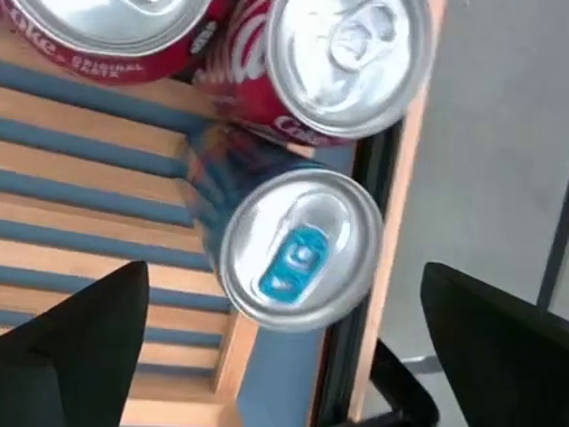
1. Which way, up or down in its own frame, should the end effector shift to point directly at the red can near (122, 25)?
up
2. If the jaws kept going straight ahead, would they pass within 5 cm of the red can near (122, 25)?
no
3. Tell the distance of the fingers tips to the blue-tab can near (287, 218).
2.1 cm
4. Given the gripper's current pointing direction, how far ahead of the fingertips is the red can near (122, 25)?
1.8 cm
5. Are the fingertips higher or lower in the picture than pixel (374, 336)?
higher
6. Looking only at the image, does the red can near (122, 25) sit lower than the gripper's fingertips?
no
